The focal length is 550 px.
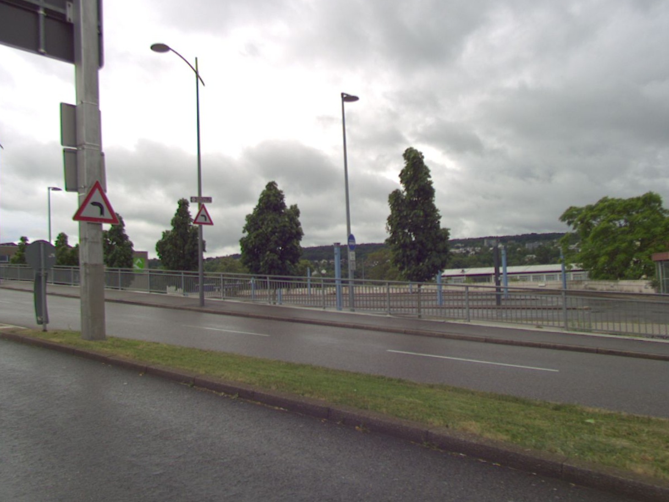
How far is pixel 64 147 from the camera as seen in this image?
30.7 ft

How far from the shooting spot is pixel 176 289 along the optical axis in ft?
76.9

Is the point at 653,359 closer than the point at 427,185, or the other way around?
the point at 653,359

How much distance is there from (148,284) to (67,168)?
15.0 m

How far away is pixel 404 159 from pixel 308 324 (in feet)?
18.9

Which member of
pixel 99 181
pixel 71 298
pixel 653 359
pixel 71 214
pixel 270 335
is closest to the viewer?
pixel 71 214

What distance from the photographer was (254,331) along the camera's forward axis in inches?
518

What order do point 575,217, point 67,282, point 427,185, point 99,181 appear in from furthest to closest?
point 575,217
point 67,282
point 427,185
point 99,181

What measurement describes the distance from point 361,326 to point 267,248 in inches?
263

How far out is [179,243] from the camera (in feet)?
78.5

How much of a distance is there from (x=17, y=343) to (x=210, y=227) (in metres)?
10.1

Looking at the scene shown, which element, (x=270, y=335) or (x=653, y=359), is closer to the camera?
(x=653, y=359)

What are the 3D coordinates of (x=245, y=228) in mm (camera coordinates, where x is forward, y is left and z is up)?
(20548, 3363, 810)

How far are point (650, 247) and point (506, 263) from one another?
17317mm

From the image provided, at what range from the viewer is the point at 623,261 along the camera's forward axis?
4608cm

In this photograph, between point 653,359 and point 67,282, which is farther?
point 67,282

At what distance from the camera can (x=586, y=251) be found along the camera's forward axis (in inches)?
1910

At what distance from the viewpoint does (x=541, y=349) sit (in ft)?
37.1

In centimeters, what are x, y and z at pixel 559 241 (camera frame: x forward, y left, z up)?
(5262, -2131, 83)

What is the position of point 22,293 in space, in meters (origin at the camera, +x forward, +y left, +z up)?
(26.92, 15.49, -2.06)

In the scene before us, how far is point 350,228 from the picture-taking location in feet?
62.7

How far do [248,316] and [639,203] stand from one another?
43706 mm

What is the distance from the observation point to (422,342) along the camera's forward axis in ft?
39.7
